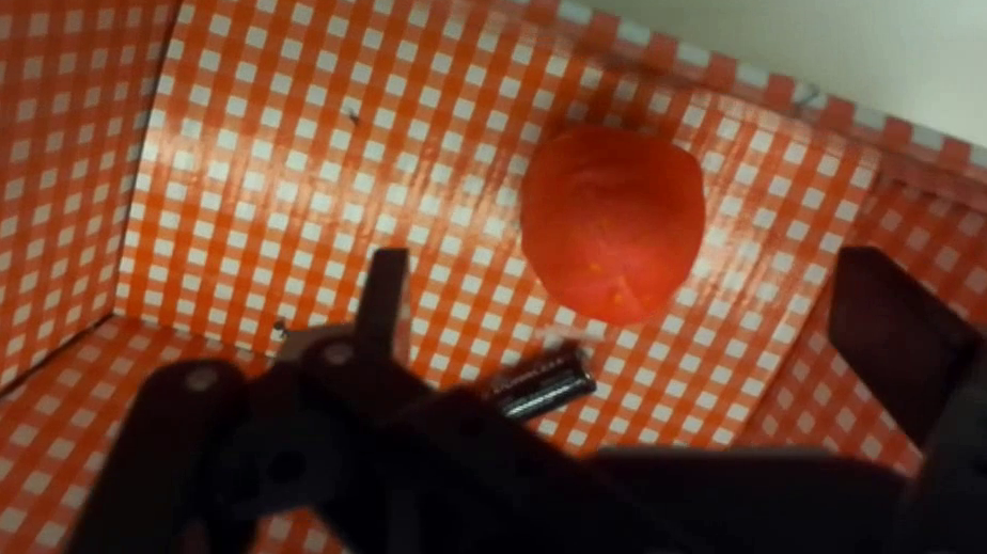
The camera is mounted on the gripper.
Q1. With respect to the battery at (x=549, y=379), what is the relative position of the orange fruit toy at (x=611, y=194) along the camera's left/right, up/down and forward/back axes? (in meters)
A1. right: 0.010 metres / up: 0.061 metres / back: 0.053 metres

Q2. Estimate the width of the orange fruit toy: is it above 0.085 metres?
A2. nope

